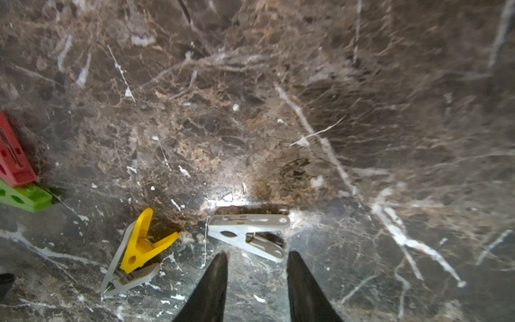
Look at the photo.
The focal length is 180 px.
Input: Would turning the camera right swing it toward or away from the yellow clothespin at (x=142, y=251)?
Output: away from
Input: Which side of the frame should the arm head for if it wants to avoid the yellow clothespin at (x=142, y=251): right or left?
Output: right
